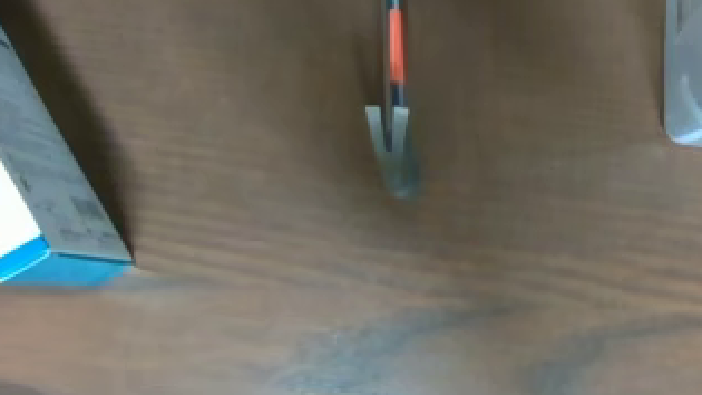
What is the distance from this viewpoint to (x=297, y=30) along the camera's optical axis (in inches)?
13.82

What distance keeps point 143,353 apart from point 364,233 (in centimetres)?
10.9

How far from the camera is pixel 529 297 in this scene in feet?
1.060

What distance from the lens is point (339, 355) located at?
1.075ft

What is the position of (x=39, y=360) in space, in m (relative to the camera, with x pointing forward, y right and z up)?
(0.340, -0.132, -0.071)

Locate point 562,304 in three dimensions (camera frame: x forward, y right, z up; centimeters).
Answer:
(32.1, 9.7, -4.9)

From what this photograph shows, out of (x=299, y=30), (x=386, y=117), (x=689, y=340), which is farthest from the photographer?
(x=299, y=30)

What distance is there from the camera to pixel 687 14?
11.38 inches

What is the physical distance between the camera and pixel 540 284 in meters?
0.323

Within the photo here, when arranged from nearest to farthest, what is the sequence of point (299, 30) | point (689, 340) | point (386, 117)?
point (386, 117), point (689, 340), point (299, 30)

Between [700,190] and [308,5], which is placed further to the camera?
[308,5]

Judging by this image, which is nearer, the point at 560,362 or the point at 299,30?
the point at 560,362

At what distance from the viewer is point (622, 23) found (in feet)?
1.107

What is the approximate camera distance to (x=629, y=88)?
1.091 feet

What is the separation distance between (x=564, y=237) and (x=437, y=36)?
11.2 cm

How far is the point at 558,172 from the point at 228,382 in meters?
0.176

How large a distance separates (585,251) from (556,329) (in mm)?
39

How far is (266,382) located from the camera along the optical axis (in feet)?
1.080

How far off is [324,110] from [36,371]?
0.168 meters

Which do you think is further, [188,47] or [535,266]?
[188,47]

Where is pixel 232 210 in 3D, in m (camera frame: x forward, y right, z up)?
(0.341, -0.051, -0.006)

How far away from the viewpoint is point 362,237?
0.334 m
